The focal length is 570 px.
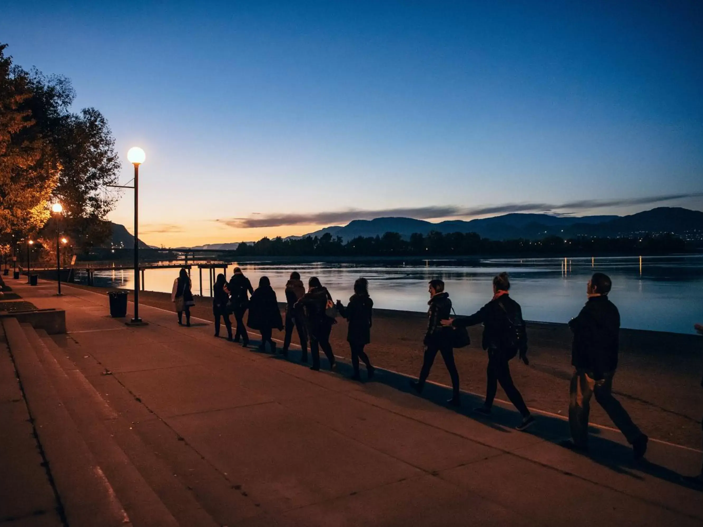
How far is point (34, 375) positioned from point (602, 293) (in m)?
6.91

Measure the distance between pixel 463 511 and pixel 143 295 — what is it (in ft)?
102

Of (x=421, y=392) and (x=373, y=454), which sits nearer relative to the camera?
(x=373, y=454)

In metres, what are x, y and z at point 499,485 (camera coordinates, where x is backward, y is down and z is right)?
(-4.83, 1.89, 1.26)

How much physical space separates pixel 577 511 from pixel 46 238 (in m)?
35.8

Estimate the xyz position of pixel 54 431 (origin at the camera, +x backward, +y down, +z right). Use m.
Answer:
(-5.19, 1.54, -2.71)

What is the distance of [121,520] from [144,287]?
77892 mm

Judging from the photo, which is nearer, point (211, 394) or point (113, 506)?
point (113, 506)

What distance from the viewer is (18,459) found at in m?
4.58

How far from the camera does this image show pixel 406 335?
1550 centimetres

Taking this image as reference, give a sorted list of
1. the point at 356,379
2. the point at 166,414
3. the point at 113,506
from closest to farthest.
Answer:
the point at 113,506 < the point at 166,414 < the point at 356,379

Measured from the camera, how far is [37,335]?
11.9 meters

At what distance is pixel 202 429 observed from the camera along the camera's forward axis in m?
6.44

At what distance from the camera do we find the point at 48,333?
13.7m

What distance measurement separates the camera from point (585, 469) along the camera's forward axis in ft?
17.1

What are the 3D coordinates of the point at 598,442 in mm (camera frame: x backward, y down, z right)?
(-6030, 1901, 2621)

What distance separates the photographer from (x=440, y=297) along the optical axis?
295 inches

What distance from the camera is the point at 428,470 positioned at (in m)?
5.18

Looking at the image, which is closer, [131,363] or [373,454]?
[373,454]

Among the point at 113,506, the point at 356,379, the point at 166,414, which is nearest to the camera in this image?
the point at 113,506

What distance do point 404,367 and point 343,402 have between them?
10.9 feet

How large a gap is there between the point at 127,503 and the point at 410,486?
2253mm

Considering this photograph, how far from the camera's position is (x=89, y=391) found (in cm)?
757
